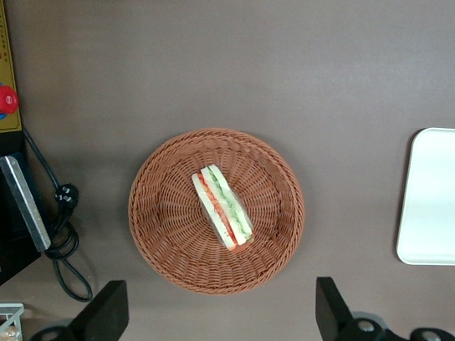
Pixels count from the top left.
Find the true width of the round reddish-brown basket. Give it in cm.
29.0 cm
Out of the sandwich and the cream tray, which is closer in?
the sandwich
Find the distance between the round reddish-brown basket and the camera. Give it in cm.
59.1 cm
